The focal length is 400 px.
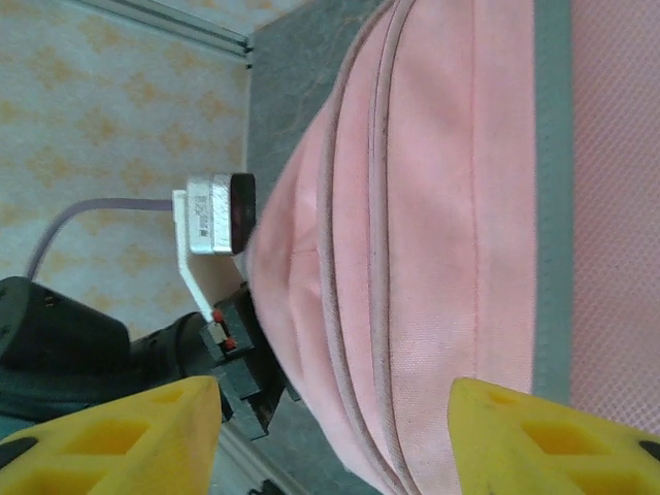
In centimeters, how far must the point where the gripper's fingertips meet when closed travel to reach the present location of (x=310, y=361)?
8.9

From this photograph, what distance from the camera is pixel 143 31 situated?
65.4cm

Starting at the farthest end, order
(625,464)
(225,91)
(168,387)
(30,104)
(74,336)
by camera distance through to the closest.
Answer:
(225,91) → (30,104) → (74,336) → (168,387) → (625,464)

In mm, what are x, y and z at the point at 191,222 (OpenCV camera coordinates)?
(-72, -11, 202)

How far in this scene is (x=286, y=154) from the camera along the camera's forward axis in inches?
24.11

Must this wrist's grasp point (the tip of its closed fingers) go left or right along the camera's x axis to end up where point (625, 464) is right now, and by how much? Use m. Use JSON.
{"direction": "right", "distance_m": 0.042}

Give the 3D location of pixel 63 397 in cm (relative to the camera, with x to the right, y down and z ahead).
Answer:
(-12.4, 7.0, 18.2)

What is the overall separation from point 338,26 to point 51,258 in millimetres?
542

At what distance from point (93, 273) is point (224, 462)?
0.430 meters

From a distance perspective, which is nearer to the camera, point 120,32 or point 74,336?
point 74,336

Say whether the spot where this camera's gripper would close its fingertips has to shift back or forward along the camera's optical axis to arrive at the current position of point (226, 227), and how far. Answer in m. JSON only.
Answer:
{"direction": "forward", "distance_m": 0.110}

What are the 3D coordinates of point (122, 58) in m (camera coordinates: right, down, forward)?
(-0.340, -0.298, 0.639)

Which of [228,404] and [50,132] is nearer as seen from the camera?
[228,404]

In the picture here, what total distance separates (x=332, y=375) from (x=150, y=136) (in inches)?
25.36

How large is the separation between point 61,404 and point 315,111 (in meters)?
0.465

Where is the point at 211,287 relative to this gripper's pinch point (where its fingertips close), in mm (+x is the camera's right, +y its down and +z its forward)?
(-66, -12, 123)

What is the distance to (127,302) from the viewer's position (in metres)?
0.691

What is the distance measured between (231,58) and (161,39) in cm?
12.8

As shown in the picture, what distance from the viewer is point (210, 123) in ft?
2.455

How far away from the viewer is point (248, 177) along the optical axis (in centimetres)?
22.8

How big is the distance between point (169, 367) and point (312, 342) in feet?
0.295

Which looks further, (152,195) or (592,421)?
(152,195)

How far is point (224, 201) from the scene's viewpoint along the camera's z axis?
20.1cm

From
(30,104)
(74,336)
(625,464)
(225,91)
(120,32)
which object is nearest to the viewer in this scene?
(625,464)

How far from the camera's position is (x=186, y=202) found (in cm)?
20.1

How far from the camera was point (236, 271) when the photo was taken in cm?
24.1

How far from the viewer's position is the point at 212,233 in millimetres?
203
